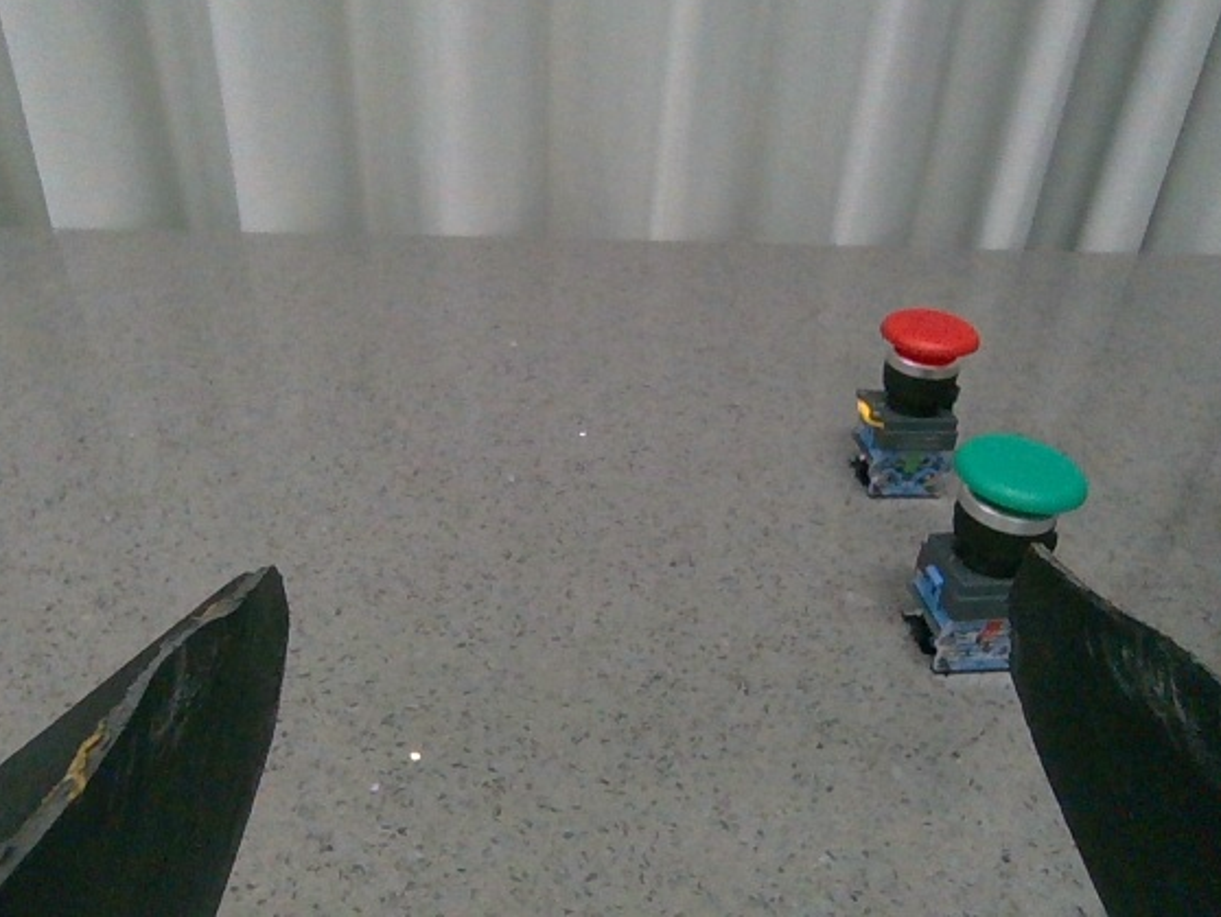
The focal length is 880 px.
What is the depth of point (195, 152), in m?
0.681
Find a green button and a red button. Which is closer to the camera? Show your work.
Green button: at (1018, 473), depth ≈ 26.4 cm
Red button: at (931, 338), depth ≈ 34.5 cm
Comparison: 26.4 < 34.5
Answer: green button
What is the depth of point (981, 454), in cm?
27.5
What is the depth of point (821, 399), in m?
0.458
